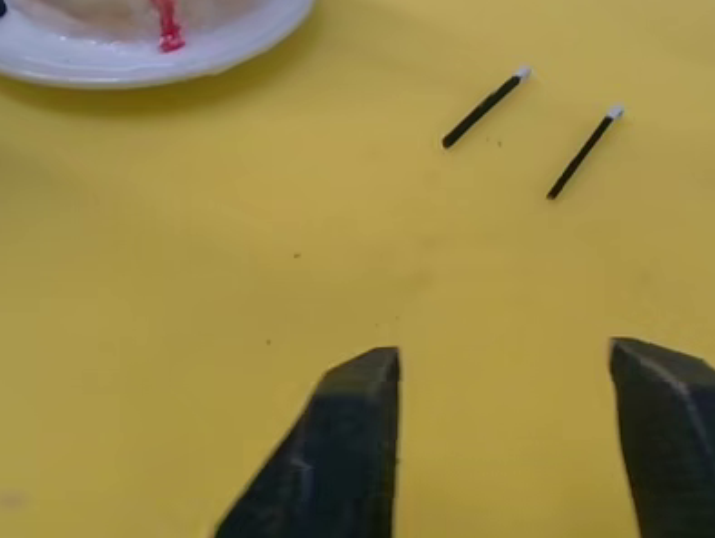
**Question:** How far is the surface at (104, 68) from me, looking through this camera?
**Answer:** Around 22.1 cm.

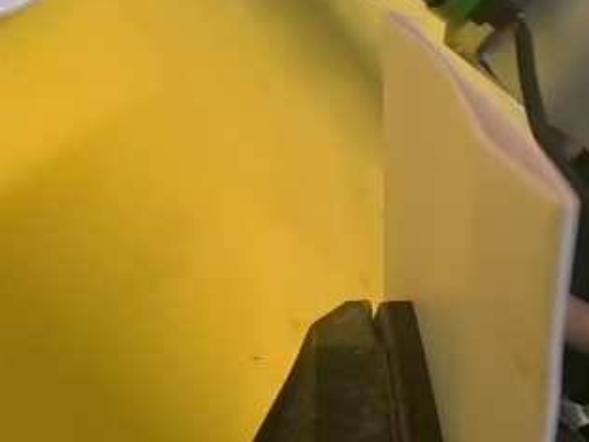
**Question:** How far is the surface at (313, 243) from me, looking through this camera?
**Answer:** Around 19.8 cm.

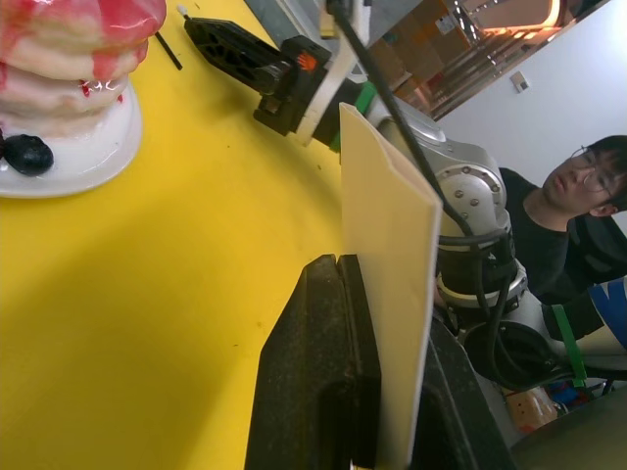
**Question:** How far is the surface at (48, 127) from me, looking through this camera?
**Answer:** Around 12.6 cm.

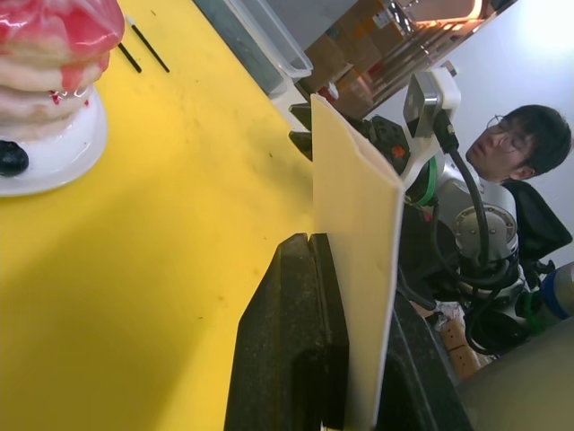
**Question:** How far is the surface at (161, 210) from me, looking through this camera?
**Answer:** Around 19.1 cm.

